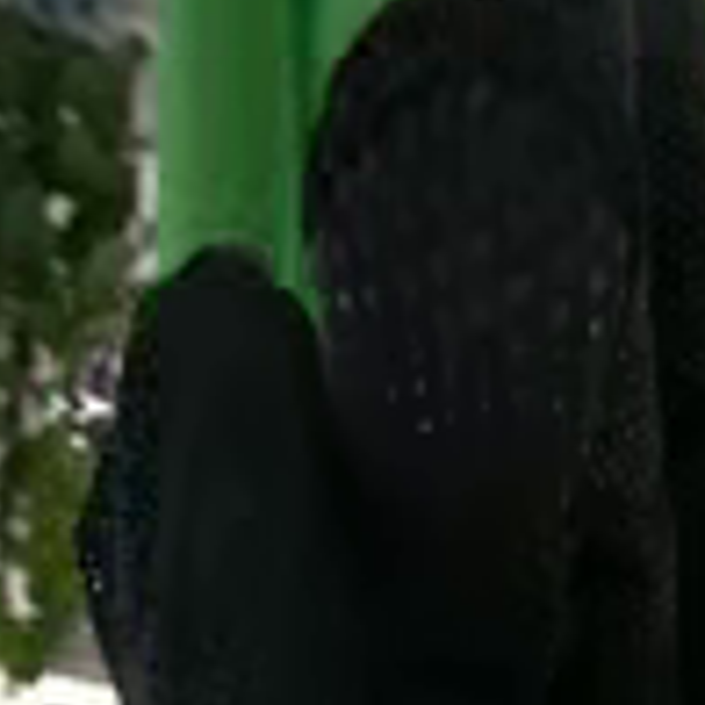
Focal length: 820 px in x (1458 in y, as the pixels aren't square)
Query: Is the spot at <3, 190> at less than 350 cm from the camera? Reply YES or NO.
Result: YES
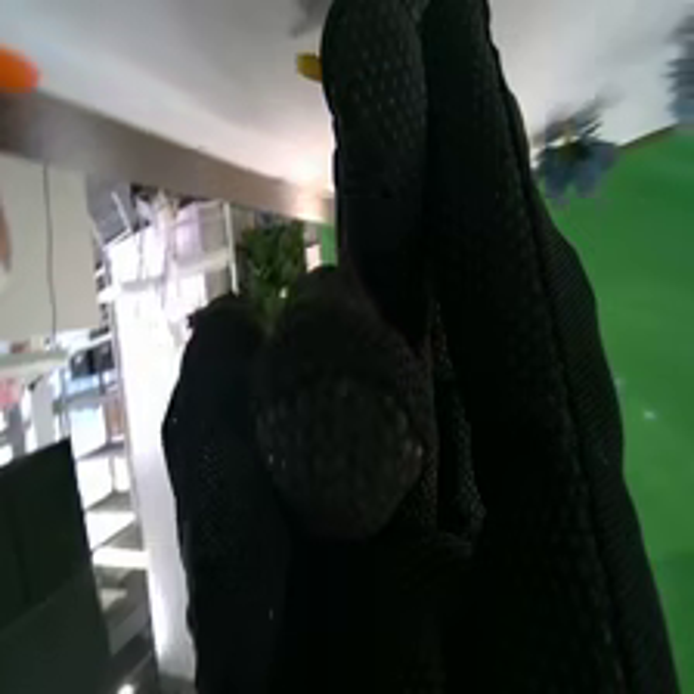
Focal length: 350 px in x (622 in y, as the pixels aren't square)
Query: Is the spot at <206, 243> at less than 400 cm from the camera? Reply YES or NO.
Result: YES
